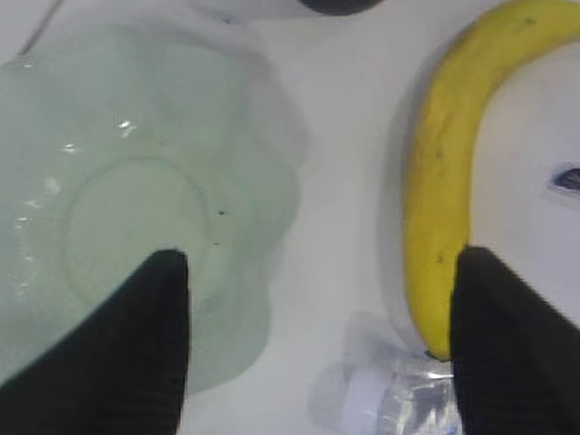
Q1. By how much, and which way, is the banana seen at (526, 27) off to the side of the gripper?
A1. In the left-right direction, the banana seen at (526, 27) is displaced from the claw by 0.106 m to the right.

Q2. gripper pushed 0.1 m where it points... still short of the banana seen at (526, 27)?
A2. yes

